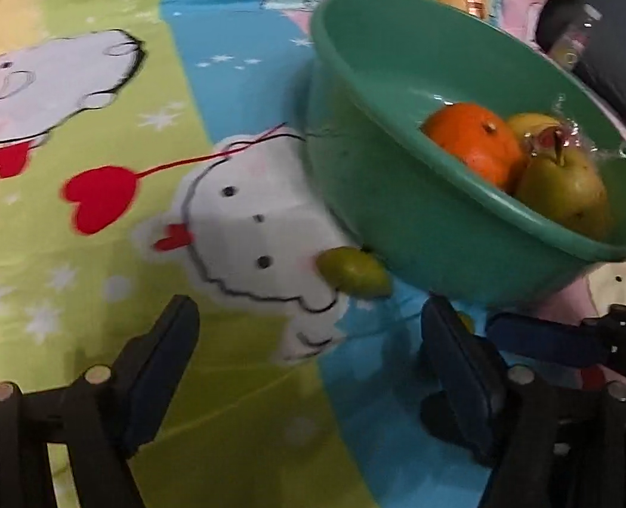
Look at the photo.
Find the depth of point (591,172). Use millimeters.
Roughly 125 mm

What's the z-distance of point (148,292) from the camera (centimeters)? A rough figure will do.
Roughly 13 cm

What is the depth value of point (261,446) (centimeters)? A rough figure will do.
Roughly 11 cm

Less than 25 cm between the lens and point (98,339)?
Yep

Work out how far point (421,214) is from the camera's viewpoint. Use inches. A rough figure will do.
Roughly 5 in

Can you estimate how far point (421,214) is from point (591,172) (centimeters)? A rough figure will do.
Roughly 9 cm

